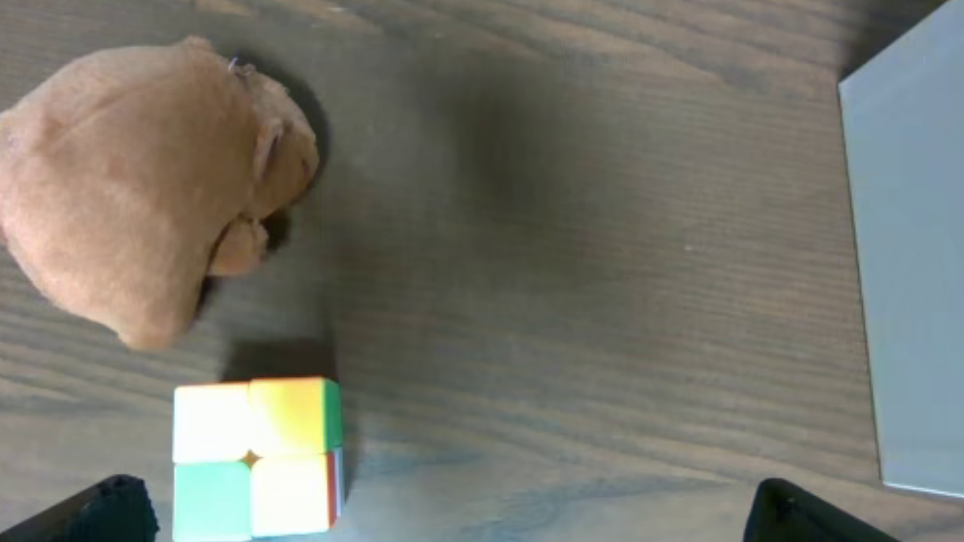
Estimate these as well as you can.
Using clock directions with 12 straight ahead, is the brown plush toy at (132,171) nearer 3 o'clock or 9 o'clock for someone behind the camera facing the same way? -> 9 o'clock
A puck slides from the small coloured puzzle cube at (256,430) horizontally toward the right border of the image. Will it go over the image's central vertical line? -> Yes
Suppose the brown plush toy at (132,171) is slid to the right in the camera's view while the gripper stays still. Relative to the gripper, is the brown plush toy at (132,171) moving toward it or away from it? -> Toward it
